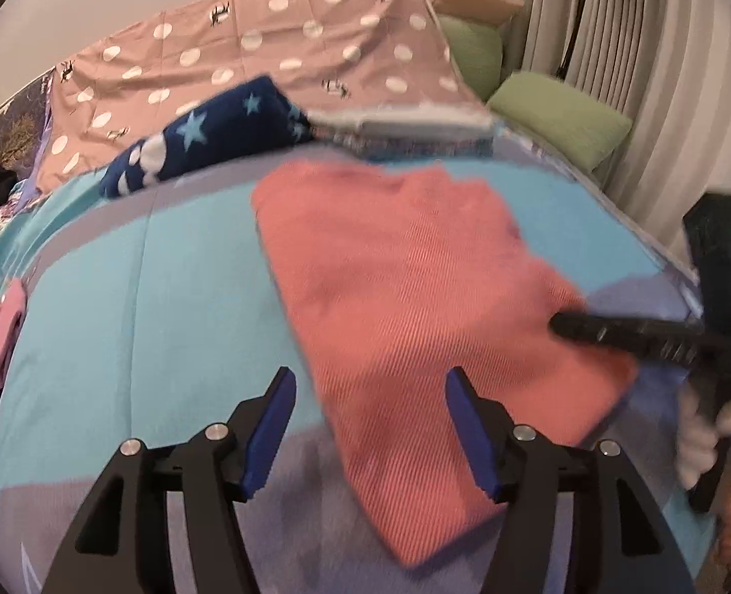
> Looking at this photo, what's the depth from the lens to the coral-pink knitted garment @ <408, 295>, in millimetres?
Somewhere near 165 mm.
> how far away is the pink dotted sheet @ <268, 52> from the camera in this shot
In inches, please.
It's about 27.7 in away.
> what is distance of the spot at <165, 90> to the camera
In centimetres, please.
Roughly 60.6 cm.
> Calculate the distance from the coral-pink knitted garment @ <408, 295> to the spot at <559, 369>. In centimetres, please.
It's about 10.0 cm.
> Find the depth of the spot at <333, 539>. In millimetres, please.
About 103 mm.
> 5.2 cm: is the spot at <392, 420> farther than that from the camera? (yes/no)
yes
